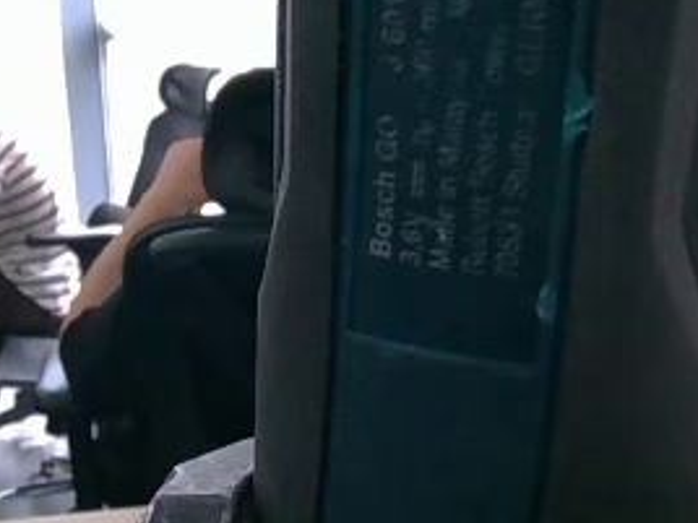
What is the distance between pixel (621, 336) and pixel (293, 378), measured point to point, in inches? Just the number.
1
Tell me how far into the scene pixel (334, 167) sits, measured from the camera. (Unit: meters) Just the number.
0.06
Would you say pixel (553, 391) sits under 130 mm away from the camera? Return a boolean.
True
